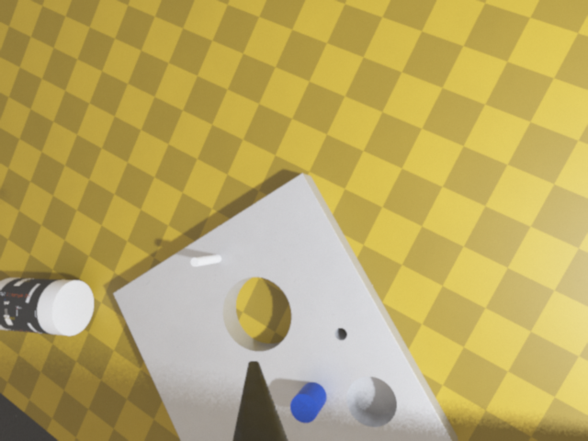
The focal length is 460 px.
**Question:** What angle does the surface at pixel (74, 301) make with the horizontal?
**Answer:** 90°

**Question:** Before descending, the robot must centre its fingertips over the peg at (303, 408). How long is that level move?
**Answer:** 8.4 centimeters

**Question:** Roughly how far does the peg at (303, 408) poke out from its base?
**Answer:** 2.3 centimeters

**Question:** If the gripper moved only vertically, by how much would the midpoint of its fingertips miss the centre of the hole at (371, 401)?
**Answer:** 9.0 centimeters

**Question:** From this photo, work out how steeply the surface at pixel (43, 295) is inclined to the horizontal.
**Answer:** 34°

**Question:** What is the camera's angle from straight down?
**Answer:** 18°

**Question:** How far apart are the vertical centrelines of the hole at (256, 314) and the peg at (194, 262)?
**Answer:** 5.0 centimeters

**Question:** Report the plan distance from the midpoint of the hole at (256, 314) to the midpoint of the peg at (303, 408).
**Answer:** 6.8 centimeters

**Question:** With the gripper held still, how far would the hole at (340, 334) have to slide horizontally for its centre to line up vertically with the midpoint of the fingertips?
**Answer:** 4.3 centimeters

